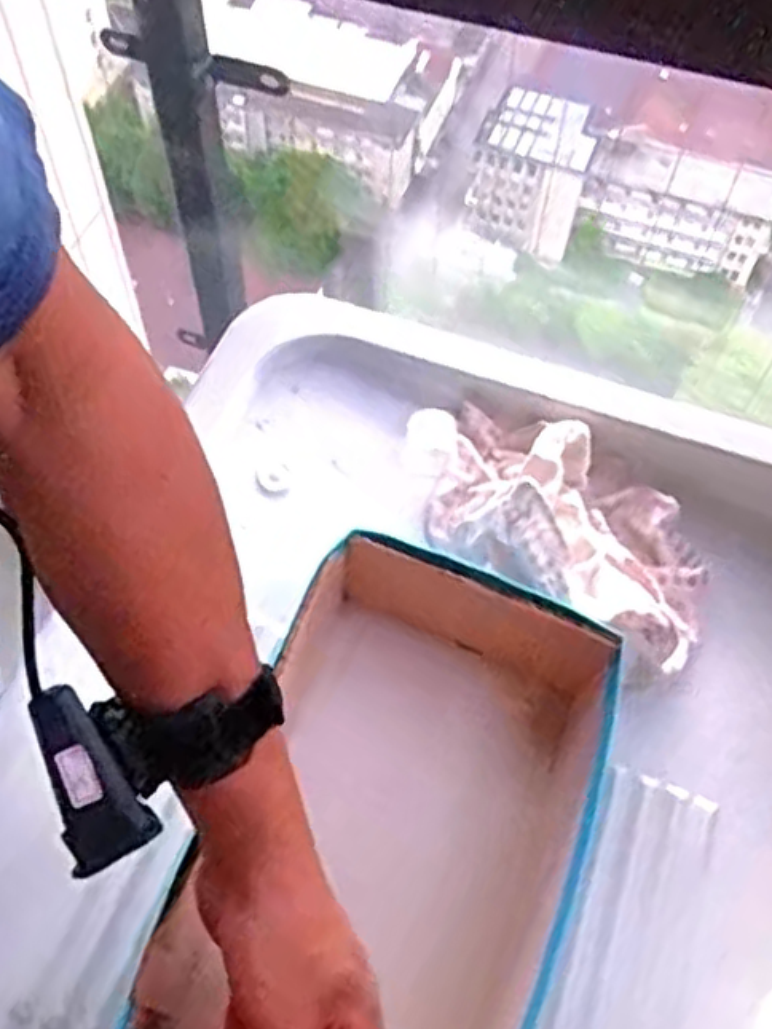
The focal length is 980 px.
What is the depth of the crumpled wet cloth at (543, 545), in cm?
65.1
